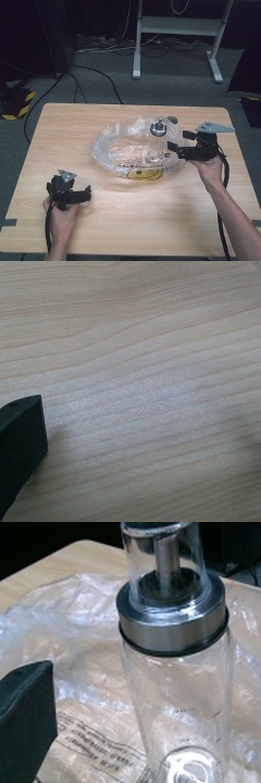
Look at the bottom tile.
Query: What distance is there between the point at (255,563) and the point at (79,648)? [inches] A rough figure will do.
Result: 61 inches
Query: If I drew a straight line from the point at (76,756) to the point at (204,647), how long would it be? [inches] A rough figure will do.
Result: 8 inches
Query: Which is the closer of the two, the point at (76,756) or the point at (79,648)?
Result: the point at (76,756)
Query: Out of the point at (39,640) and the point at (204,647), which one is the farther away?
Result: the point at (39,640)
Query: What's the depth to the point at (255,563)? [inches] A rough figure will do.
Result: 66 inches
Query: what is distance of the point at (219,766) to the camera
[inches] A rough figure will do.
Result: 8 inches
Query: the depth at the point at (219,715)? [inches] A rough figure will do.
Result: 7 inches
